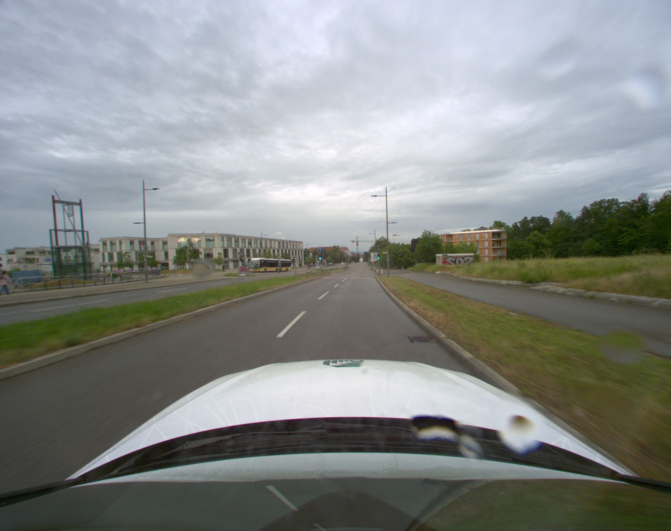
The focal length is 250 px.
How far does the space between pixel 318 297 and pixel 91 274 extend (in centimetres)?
4292

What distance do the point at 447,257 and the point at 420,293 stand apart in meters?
32.2

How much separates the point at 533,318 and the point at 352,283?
1388cm

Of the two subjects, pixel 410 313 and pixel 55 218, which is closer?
pixel 410 313

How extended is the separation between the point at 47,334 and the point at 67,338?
0.60m

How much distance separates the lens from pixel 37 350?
4160mm

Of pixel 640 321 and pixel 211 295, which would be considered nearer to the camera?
pixel 640 321

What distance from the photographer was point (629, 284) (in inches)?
302

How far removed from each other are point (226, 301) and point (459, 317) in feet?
26.9

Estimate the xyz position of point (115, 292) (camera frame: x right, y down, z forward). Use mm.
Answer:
(-14406, 1785, 16121)

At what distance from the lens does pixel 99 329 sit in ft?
17.9

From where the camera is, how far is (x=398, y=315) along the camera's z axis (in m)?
7.29

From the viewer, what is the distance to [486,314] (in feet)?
21.1

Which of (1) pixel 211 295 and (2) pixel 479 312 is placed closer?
(2) pixel 479 312

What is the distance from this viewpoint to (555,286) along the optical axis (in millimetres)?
10082

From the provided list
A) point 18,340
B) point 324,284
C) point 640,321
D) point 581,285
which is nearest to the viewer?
point 18,340

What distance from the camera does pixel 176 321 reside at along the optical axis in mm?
6783

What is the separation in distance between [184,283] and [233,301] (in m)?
16.1

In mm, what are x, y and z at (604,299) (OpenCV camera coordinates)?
(8091, 1077, 7688)

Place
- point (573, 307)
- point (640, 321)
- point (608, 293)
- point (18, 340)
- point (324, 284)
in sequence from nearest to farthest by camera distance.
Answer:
point (18, 340)
point (640, 321)
point (573, 307)
point (608, 293)
point (324, 284)

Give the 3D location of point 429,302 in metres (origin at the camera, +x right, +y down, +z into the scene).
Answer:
(3.14, 1.35, 8.83)

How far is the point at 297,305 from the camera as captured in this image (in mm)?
9348

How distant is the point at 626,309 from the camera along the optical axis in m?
6.16
